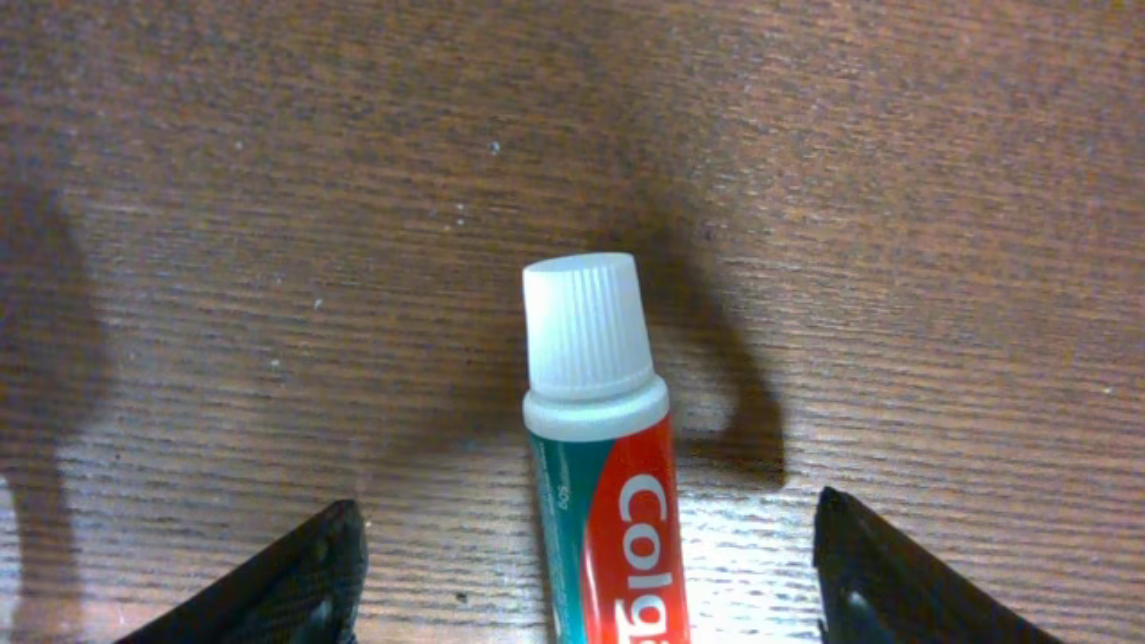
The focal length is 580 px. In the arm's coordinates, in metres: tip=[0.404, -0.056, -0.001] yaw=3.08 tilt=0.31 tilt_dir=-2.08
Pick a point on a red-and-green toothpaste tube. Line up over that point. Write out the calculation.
Red-and-green toothpaste tube: at (598, 426)
Going straight down, the gripper lands at: (566, 533)
Gap right in the picture ~ 0.003 m
Gap up in the picture ~ 0.022 m
Picture right, in the arm's axes = (cos(yaw), sin(yaw)) = (cos(3.08), sin(3.08)) = (-0.998, 0.062)
Picture up, in the arm's axes = (-sin(yaw), cos(yaw)) = (-0.062, -0.998)
Move = gap right * picture right + gap up * picture up = 0.003 * (-0.998, 0.062) + 0.022 * (-0.062, -0.998) = (-0.004, -0.022) m
Goal = tip + move = (0.404, -0.056) + (-0.004, -0.022) = (0.400, -0.078) m
Length of the move = sqrt((-0.004)**2 + (-0.022)**2) = 0.022 m
Already lined up (within 0.02 m)? 0.022 >= 0.02, so no
